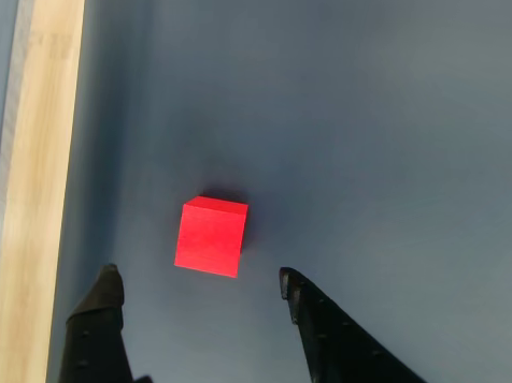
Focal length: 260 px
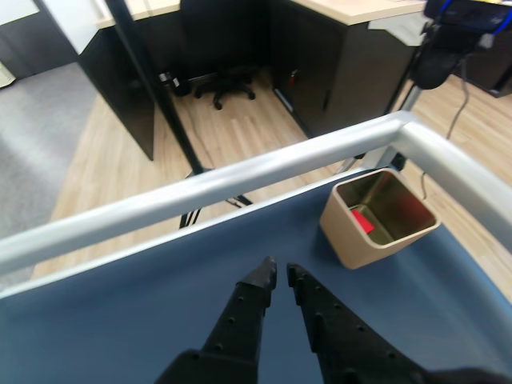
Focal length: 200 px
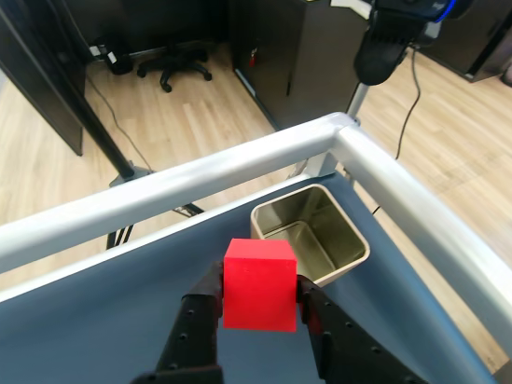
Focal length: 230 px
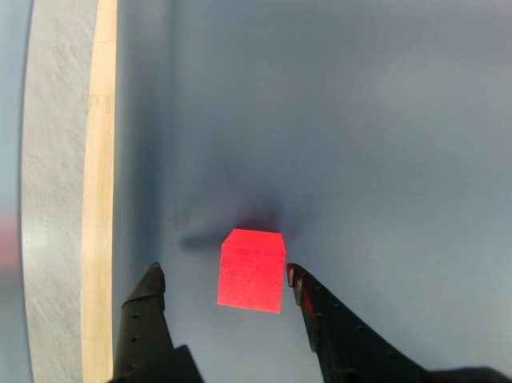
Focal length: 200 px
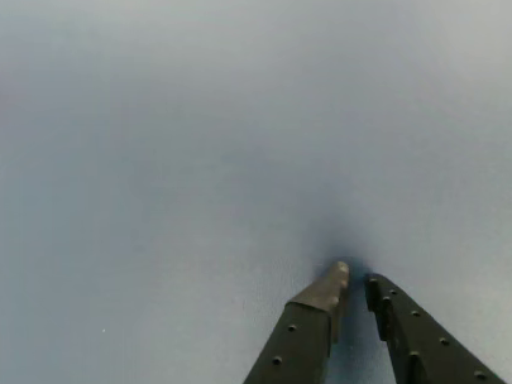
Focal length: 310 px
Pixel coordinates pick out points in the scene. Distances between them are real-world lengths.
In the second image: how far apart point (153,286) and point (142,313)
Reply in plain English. About 3.3 cm apart.
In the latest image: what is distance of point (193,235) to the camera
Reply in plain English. Estimated at 14.3 cm.
